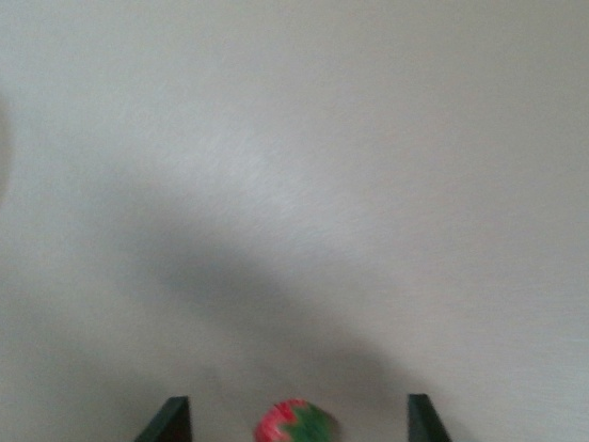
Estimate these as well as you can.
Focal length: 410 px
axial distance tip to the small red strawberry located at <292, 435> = 0.7 cm.
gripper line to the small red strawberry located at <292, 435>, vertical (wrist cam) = 1.5 cm down.
